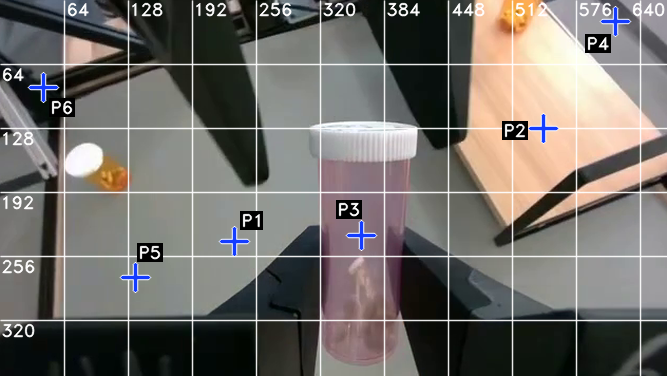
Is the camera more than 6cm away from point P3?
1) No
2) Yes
2) Yes
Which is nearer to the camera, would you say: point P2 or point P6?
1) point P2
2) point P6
1) point P2
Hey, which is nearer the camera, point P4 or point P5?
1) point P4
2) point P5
2) point P5
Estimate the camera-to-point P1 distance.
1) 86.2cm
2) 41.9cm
2) 41.9cm
